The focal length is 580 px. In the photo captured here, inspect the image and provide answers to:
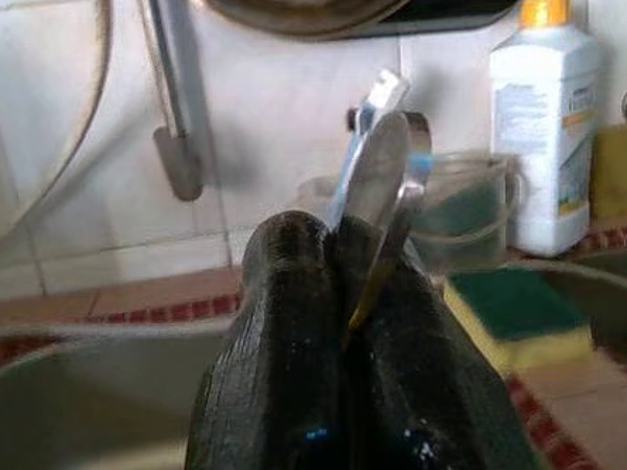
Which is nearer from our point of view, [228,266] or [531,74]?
[531,74]

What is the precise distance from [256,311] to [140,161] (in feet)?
1.579

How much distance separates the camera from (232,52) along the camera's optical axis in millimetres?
499

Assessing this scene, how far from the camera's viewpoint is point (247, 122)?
1.720 feet

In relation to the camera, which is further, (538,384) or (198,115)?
(198,115)

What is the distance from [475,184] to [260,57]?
0.220 metres

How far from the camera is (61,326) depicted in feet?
1.581

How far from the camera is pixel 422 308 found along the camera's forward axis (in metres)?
0.071

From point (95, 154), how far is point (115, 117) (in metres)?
0.039

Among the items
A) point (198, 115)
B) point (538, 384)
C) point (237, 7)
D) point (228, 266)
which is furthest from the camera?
point (228, 266)

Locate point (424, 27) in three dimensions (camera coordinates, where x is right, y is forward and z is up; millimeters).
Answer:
(102, 514, 191)

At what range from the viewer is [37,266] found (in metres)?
0.536

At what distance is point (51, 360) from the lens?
47.8 cm

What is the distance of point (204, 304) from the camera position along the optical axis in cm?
51.1

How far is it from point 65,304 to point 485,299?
0.376 metres

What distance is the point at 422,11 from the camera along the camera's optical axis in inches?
19.35

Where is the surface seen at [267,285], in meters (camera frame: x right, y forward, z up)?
(-0.006, 0.072, -0.006)

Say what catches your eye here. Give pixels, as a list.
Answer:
- thin metal utensil (381, 167)
